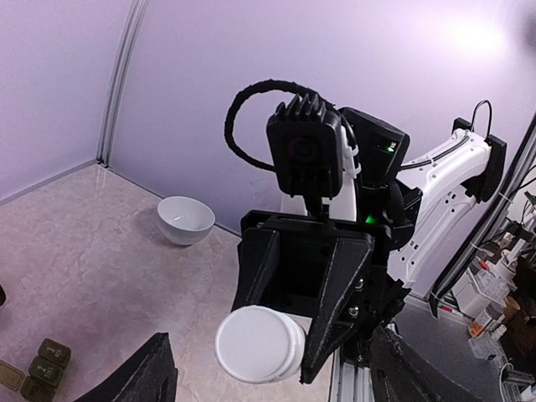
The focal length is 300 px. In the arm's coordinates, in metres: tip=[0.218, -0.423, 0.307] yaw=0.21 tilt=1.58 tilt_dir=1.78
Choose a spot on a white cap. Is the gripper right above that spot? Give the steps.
White cap: at (260, 341)
Where the gripper would land: (251, 379)
Offset right in the image: about 0.000 m
Offset up in the image: about 0.015 m
Image right, in the arm's axes = (cos(yaw), sin(yaw)) = (cos(0.21), sin(0.21)) = (0.978, 0.208)
Image up, in the arm's axes = (-sin(yaw), cos(yaw)) = (-0.208, 0.978)
Move = offset right * image right + offset up * image up = 0.000 * (0.978, 0.208) + 0.015 * (-0.208, 0.978) = (-0.003, 0.015) m
New position = tip + move = (0.218, -0.423) + (-0.003, 0.015) = (0.215, -0.408) m
Length of the move = sqrt((-0.003)^2 + 0.015^2) = 0.015 m
Lined up (within 0.02 m)? 0.015 < 0.02, so yes
